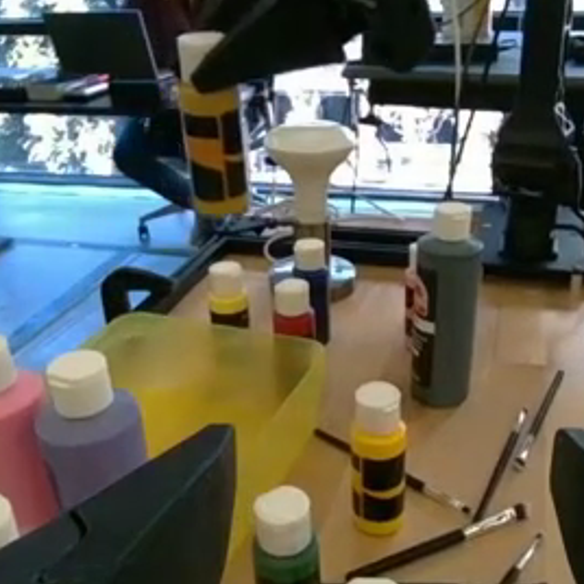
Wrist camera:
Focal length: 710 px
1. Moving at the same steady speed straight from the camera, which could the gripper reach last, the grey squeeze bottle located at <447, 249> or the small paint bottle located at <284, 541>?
the grey squeeze bottle
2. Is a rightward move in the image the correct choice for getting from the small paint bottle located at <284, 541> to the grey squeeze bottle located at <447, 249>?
yes
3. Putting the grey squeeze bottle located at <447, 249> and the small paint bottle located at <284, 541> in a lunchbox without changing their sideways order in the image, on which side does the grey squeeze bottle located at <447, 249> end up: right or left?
right
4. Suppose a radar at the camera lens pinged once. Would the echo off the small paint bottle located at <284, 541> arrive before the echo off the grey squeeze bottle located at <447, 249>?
yes
